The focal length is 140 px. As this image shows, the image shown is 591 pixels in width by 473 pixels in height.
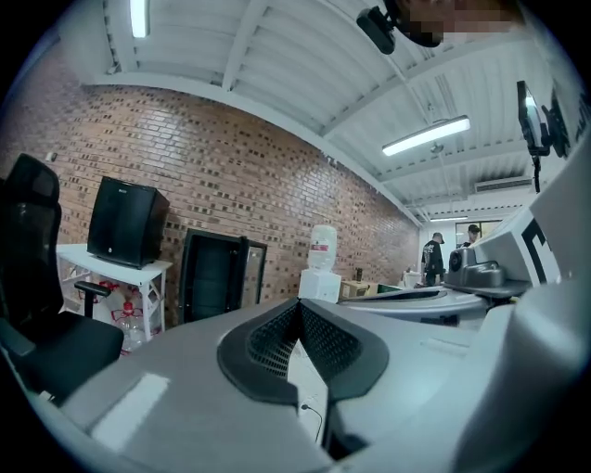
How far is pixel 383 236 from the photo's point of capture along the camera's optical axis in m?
2.495

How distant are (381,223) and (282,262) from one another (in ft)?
7.087

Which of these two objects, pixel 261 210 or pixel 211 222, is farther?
pixel 261 210

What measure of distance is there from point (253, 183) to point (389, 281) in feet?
10.589

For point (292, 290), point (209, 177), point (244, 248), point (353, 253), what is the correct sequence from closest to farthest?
point (244, 248) → point (209, 177) → point (292, 290) → point (353, 253)

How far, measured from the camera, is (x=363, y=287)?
1564mm

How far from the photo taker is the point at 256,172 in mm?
1262

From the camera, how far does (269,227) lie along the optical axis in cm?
133.6

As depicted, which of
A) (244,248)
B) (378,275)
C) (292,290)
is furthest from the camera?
(378,275)

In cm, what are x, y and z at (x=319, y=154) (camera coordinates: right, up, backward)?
(31.8, 108.7, -167.1)

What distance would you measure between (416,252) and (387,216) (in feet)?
8.779

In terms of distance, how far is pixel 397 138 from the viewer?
1.538 m

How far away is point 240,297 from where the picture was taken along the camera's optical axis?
830 millimetres

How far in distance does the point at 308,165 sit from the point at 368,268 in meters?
1.900

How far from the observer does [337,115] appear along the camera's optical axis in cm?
146.0

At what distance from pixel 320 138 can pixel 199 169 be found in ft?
5.138

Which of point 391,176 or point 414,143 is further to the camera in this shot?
point 391,176

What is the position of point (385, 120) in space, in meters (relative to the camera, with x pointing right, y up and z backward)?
(1.186, 1.532, -1.313)

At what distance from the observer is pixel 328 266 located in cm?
126.0

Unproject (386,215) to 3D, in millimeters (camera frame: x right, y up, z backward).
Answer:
(1889, 427, -2587)

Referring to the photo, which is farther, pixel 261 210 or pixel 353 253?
pixel 353 253

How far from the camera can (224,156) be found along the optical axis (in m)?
1.098

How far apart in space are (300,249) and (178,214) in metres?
1.189
